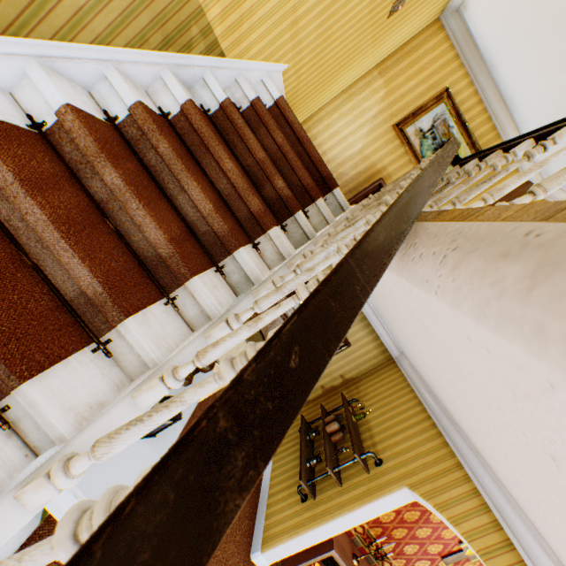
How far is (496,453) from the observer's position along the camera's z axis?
5.48 feet

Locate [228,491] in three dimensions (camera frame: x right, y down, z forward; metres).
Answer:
(-0.08, 0.30, 0.40)

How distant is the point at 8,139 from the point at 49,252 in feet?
1.75

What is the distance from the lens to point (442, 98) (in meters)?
4.65

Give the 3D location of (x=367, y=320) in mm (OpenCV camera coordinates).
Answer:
(1668, 742, 5590)

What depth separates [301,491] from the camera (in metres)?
4.05

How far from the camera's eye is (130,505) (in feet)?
1.09

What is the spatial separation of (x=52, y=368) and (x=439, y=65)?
623 centimetres

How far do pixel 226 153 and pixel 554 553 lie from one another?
382 cm

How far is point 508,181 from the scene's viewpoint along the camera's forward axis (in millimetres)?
1533

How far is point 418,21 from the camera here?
162 inches

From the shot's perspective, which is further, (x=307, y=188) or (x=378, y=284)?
(x=307, y=188)

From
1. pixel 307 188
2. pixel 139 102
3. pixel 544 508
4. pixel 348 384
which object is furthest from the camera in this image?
pixel 348 384

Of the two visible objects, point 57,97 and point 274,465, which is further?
point 274,465

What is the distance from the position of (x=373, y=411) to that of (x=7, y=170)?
5.15 m

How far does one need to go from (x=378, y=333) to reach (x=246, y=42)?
4895mm

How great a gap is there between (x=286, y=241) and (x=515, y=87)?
477 cm

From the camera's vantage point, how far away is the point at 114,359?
1395mm

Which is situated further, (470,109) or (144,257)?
(470,109)

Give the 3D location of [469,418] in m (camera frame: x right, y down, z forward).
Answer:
(1.25, 0.91, 1.90)

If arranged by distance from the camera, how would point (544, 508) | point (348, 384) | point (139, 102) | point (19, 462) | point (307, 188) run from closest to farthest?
point (19, 462)
point (544, 508)
point (139, 102)
point (307, 188)
point (348, 384)

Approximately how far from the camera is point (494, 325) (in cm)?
57

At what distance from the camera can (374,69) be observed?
4.66 m
